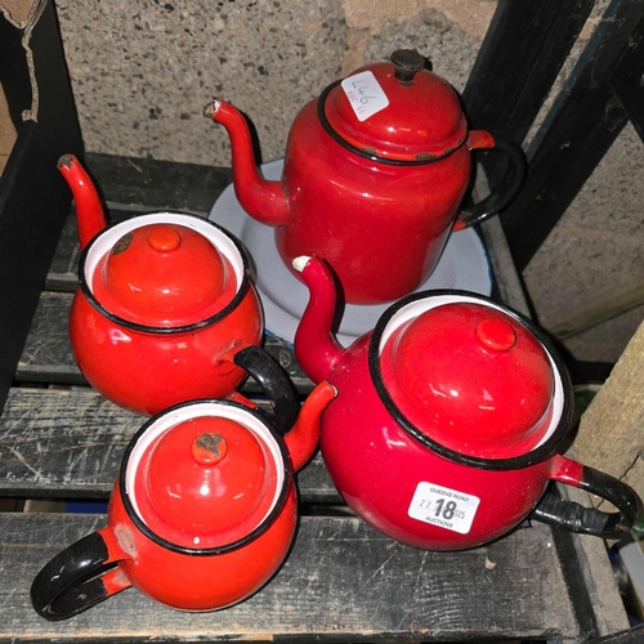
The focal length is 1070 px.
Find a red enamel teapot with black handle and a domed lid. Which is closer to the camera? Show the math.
Red enamel teapot with black handle: at (371, 177), depth: about 74.4 cm
Domed lid: at (470, 380), depth: about 63.9 cm
Comparison: 63.9 < 74.4
Answer: domed lid
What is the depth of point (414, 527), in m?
0.68
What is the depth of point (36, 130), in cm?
79.7
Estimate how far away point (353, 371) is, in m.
0.69
